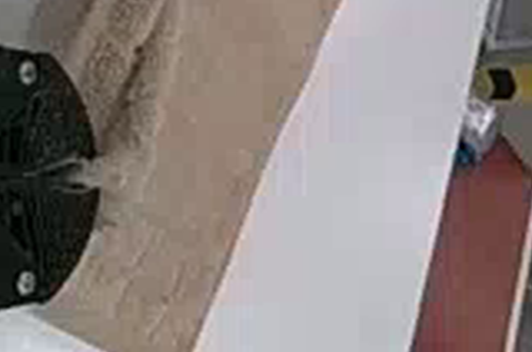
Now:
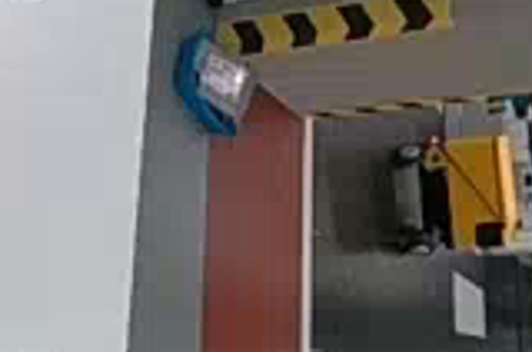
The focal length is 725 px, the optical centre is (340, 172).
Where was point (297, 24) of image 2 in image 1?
out of view
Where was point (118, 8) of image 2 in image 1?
out of view
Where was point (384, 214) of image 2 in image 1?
out of view
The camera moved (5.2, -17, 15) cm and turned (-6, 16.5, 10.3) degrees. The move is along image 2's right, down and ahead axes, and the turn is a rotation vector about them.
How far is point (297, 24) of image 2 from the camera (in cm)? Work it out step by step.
In image 1: out of view, so can't triangulate
Depth ≈ 237.2 cm
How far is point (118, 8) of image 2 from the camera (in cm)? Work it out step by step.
In image 1: out of view, so can't triangulate
Depth ≈ 53.8 cm
